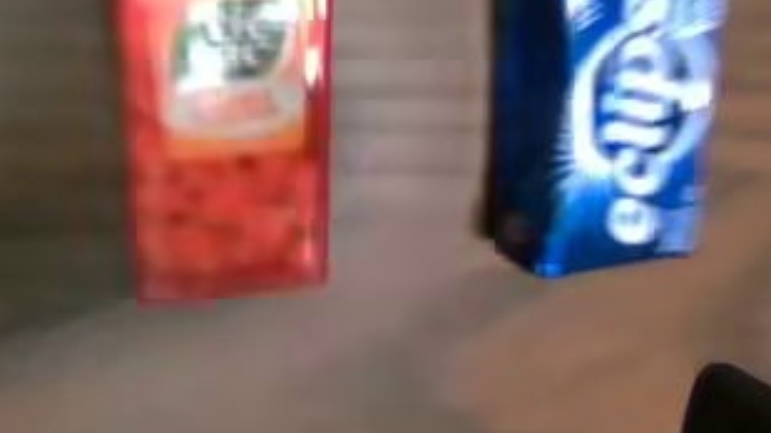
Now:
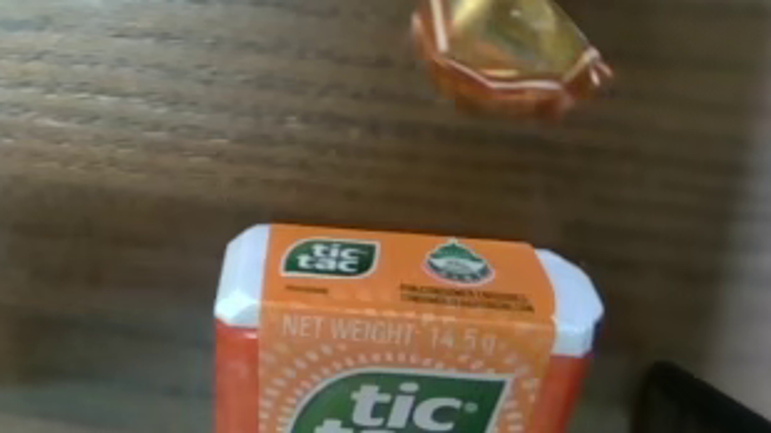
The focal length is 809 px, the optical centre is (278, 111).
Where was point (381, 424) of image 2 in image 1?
[228, 39]
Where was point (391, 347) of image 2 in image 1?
out of view
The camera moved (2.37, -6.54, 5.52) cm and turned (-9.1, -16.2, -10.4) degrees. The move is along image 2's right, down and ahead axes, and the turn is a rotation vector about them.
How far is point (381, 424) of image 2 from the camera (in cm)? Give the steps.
Match in image 1: (228, 39)
Lens distortion: small
Without the rotation = (228, 39) rotated by (9.1, 16.2, 10.4) degrees = (488, -84)
Disparity in y = -84 - 424 = -508 px
Pixels from centre = -84 - 111 = -195 px
Depth = (focal length · move down - pixels from centre · move ahead) / disparity = (809 · (-6.54) - (-195) · 5.52) / (-508) = (-5290.86 - (-1076.4)) / (-508) = -4214.46 / (-508) = 8.3 cm
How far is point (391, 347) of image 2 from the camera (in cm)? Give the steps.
Match in image 1: out of view, so can't triangulate
Estimated depth ≈ 8.1 cm
